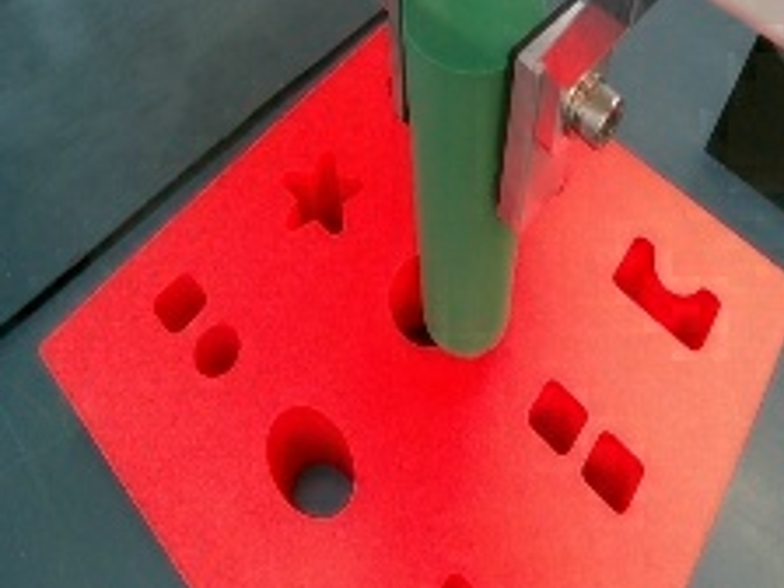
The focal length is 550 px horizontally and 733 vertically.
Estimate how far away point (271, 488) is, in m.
0.196
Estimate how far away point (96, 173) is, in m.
0.288
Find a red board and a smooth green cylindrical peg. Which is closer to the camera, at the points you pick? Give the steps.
Red board: at (561, 488), depth: about 19.9 cm
Smooth green cylindrical peg: at (463, 19), depth: about 12.4 cm
Depths: 12.4 < 19.9
Closer to the camera: smooth green cylindrical peg
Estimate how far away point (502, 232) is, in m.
0.154
